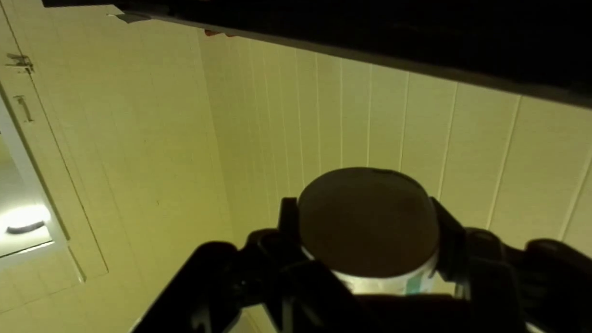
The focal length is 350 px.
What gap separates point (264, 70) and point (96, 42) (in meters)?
0.632

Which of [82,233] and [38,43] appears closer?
[38,43]

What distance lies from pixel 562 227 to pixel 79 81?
133.1cm

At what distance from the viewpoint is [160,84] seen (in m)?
1.298

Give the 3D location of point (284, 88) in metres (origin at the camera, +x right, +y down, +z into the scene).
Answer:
(-0.028, -0.191, 0.867)

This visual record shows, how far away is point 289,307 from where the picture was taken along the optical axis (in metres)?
0.100

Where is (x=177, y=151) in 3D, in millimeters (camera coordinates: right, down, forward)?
(-479, -60, 1421)

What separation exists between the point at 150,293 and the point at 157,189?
0.524m

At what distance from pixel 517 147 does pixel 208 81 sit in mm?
1138

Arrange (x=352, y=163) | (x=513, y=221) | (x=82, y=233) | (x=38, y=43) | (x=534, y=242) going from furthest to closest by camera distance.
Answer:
(x=82, y=233) → (x=38, y=43) → (x=352, y=163) → (x=513, y=221) → (x=534, y=242)

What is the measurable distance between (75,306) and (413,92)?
1.594 meters

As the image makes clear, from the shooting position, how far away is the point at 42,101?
114.9cm

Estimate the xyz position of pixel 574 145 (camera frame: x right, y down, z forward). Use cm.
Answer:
(29.5, -2.2, 37.4)

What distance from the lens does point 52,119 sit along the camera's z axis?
1.181 metres

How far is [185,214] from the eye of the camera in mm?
1543

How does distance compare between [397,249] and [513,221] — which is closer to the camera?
[397,249]

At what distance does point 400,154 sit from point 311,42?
43.3 centimetres

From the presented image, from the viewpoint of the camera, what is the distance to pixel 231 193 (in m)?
1.532

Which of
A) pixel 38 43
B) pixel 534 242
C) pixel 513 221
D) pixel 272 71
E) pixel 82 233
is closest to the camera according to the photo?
pixel 534 242

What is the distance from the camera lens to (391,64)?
161 mm

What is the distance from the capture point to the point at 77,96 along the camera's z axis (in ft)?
3.899

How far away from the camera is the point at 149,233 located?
4.914 feet

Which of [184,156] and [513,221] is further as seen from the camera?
[184,156]
